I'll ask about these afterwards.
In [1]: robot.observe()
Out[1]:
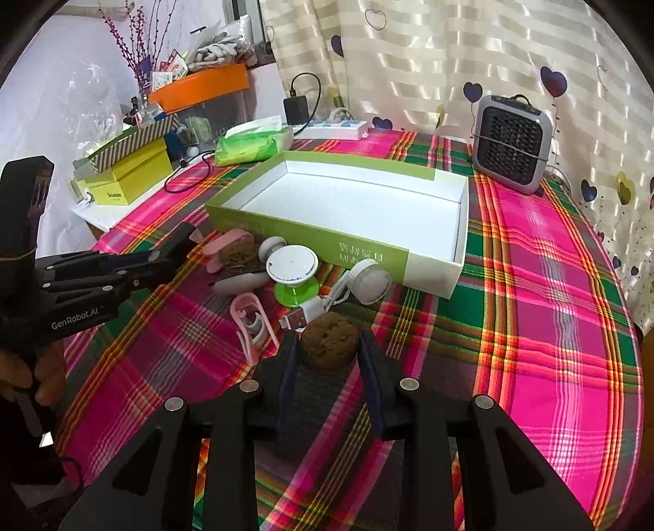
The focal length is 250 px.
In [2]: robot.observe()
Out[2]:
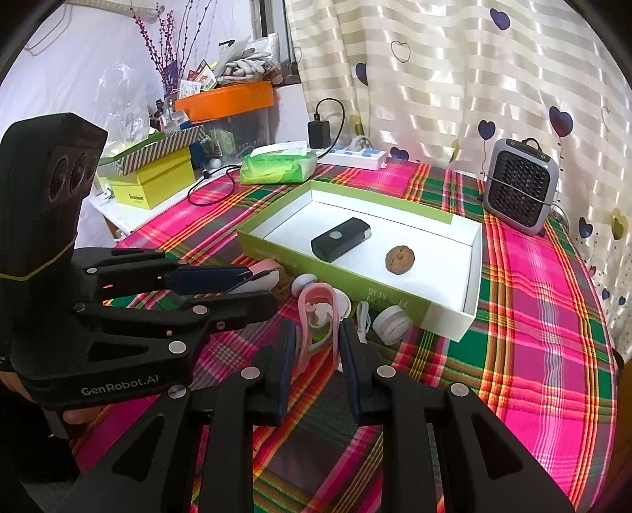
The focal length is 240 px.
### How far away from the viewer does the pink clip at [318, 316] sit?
13.1 centimeters

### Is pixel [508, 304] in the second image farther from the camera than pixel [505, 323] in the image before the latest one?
yes

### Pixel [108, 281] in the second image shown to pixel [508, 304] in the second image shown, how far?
33.4 centimeters

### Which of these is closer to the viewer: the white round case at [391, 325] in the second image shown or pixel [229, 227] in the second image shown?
the white round case at [391, 325] in the second image shown

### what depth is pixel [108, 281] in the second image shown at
10.7 centimeters

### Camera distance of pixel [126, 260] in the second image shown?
12.5 centimeters

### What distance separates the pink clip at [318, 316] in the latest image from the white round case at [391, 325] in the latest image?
6.5 centimeters

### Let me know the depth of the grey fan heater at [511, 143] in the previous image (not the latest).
24.2 centimeters

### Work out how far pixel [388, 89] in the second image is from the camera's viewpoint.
40.3 centimeters

